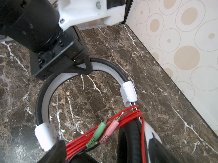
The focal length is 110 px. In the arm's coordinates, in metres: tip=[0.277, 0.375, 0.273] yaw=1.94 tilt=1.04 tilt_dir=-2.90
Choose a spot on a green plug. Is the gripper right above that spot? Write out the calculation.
Green plug: at (97, 134)
Where the gripper would land: (87, 150)
Offset right in the image ~ -0.003 m
Offset up in the image ~ 0.014 m
Image right, in the arm's axes = (cos(yaw), sin(yaw)) = (cos(1.94), sin(1.94)) = (-0.361, 0.933)
Image up, in the arm's axes = (-sin(yaw), cos(yaw)) = (-0.933, -0.361)
Move = offset right * image right + offset up * image up = -0.003 * (-0.361, 0.933) + 0.014 * (-0.933, -0.361) = (-0.012, -0.008) m
New position = tip + move = (0.277, 0.375) + (-0.012, -0.008) = (0.265, 0.367) m
Length of the move = sqrt((-0.012)**2 + (-0.008)**2) = 0.014 m
Lined up (within 0.02 m)? 0.014 < 0.02, so yes
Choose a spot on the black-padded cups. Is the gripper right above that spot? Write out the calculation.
Black-padded cups: at (130, 145)
Where the gripper would land: (87, 150)
Offset right in the image ~ 0.039 m
Offset up in the image ~ 0.001 m
Image right, in the arm's axes = (cos(yaw), sin(yaw)) = (cos(1.94), sin(1.94)) = (-0.361, 0.933)
Image up, in the arm's axes = (-sin(yaw), cos(yaw)) = (-0.933, -0.361)
Move = offset right * image right + offset up * image up = 0.039 * (-0.361, 0.933) + 0.001 * (-0.933, -0.361) = (-0.015, 0.036) m
New position = tip + move = (0.277, 0.375) + (-0.015, 0.036) = (0.262, 0.411) m
Length of the move = sqrt((-0.015)**2 + 0.036**2) = 0.039 m
Lined up (within 0.02 m)? 0.039 >= 0.02, so no
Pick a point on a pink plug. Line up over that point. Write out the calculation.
Pink plug: at (110, 129)
Where the gripper would land: (87, 150)
Offset right in the image ~ 0.014 m
Offset up in the image ~ 0.019 m
Image right, in the arm's axes = (cos(yaw), sin(yaw)) = (cos(1.94), sin(1.94)) = (-0.361, 0.933)
Image up, in the arm's axes = (-sin(yaw), cos(yaw)) = (-0.933, -0.361)
Move = offset right * image right + offset up * image up = 0.014 * (-0.361, 0.933) + 0.019 * (-0.933, -0.361) = (-0.023, 0.006) m
New position = tip + move = (0.277, 0.375) + (-0.023, 0.006) = (0.254, 0.381) m
Length of the move = sqrt((-0.023)**2 + 0.006**2) = 0.024 m
Already lined up (within 0.02 m)? 0.024 >= 0.02, so no
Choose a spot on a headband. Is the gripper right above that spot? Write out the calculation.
Headband: at (111, 68)
Where the gripper would land: (87, 150)
Offset right in the image ~ 0.018 m
Offset up in the image ~ 0.125 m
Image right, in the arm's axes = (cos(yaw), sin(yaw)) = (cos(1.94), sin(1.94)) = (-0.361, 0.933)
Image up, in the arm's axes = (-sin(yaw), cos(yaw)) = (-0.933, -0.361)
Move = offset right * image right + offset up * image up = 0.018 * (-0.361, 0.933) + 0.125 * (-0.933, -0.361) = (-0.123, -0.028) m
New position = tip + move = (0.277, 0.375) + (-0.123, -0.028) = (0.154, 0.347) m
Length of the move = sqrt((-0.123)**2 + (-0.028)**2) = 0.126 m
Lined up (within 0.02 m)? 0.126 >= 0.02, so no
